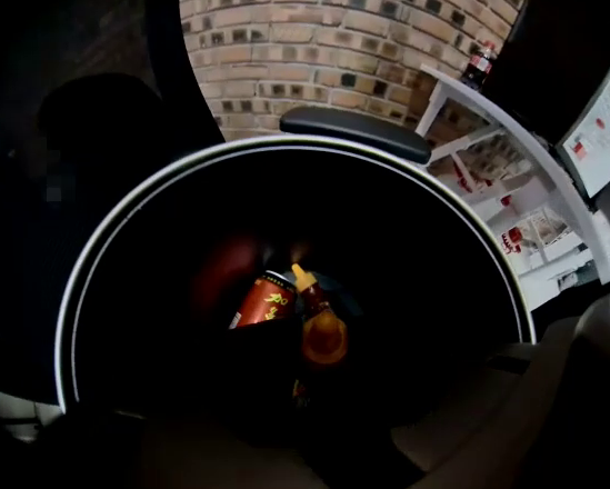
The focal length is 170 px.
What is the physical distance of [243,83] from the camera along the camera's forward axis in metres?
0.39

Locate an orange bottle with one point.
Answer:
(321,330)

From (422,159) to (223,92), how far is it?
628 mm

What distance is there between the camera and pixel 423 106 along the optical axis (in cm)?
35.1

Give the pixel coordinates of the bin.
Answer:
(430, 287)

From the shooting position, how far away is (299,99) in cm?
42.4

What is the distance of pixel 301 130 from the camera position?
21.5 cm

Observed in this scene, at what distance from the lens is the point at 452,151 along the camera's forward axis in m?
0.28

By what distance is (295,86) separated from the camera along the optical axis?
38.6 cm

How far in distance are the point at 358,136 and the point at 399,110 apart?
40.1 cm

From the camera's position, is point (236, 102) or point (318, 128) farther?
point (236, 102)

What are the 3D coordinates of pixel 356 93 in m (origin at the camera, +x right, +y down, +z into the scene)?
(0.146, -0.454, 0.379)

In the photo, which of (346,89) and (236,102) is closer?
(346,89)

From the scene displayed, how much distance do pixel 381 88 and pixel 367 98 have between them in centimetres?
5.4

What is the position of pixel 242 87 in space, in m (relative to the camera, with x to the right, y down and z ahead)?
(-0.211, -0.496, 0.396)

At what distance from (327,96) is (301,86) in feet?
0.28

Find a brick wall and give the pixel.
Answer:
[319, 31]

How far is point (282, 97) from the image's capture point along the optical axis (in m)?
0.42

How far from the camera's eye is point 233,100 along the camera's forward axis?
1.433 ft

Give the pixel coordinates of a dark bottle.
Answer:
(298,393)

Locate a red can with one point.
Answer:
[266, 300]
